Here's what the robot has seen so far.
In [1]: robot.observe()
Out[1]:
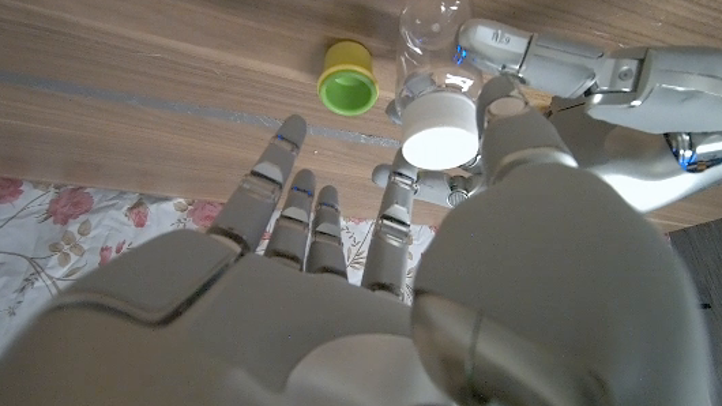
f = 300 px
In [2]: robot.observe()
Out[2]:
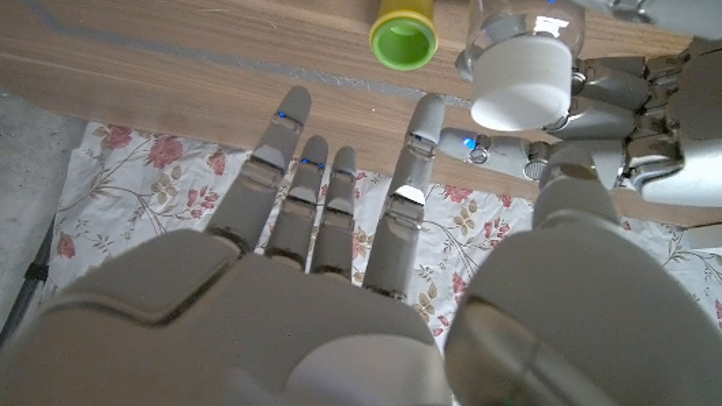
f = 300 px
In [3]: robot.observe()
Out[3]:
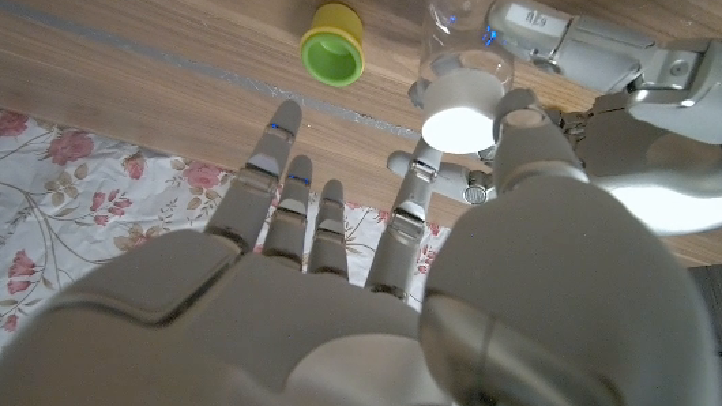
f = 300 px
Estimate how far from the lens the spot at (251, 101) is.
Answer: Roughly 14.6 in
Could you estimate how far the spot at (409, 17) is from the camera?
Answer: Roughly 9.7 in
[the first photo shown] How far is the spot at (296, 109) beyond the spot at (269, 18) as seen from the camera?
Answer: Roughly 3.7 in
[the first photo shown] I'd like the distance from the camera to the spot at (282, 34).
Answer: Roughly 10.1 in
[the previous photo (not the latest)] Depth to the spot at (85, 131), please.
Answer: Roughly 22.5 in
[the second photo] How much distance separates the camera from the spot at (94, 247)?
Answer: Roughly 20.7 in
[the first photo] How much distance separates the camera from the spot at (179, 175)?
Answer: Roughly 18.4 in
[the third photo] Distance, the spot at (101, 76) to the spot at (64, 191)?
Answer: Roughly 9.3 in
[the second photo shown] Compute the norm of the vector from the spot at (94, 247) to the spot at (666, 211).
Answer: Roughly 42.1 in
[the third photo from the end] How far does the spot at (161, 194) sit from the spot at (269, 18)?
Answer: Roughly 16.1 in
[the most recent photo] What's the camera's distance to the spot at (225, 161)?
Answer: Roughly 21.0 in
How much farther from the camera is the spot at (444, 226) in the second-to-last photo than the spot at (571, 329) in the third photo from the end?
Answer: 22.0 in
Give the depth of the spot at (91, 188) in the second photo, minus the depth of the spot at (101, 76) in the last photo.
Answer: 6.9 in
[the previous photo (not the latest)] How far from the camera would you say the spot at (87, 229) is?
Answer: Roughly 20.9 in
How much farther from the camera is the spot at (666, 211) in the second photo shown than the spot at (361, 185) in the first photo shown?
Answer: 3.5 in
